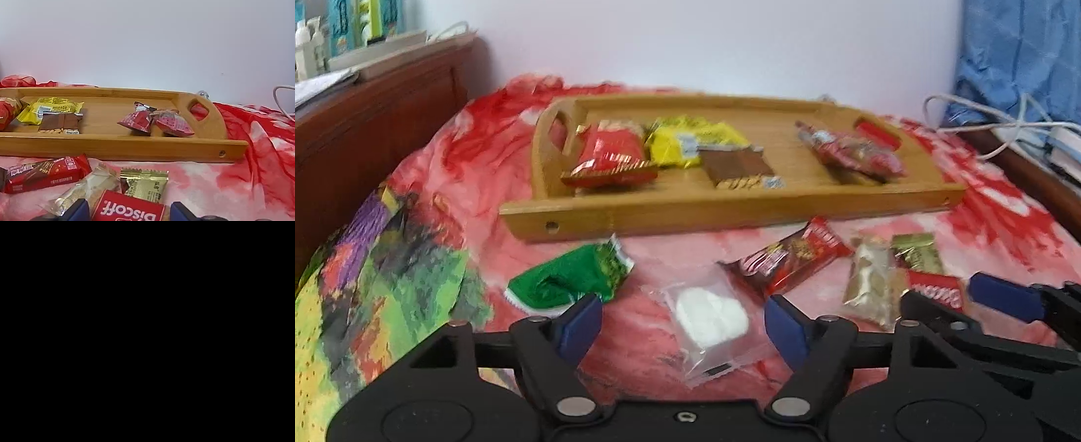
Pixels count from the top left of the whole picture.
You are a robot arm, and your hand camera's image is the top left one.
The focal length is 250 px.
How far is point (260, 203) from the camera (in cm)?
19.0
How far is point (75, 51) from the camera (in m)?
0.646
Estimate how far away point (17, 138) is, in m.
0.244
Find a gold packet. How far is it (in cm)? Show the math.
Position in the image: (145, 187)
Edge pixels: (126, 184), (164, 187)
Apparent size = sqrt((164 - 126)^2 + (187 - 184)^2) = 38 px
Actual size ≈ 3.1 cm
Distance = focal length * actual size / apparent size = 250 * 3.1 / 38 = 20.4 cm
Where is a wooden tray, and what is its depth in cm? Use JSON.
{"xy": [79, 145], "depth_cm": 25.0}
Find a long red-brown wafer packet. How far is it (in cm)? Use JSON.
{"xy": [43, 177], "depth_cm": 20.7}
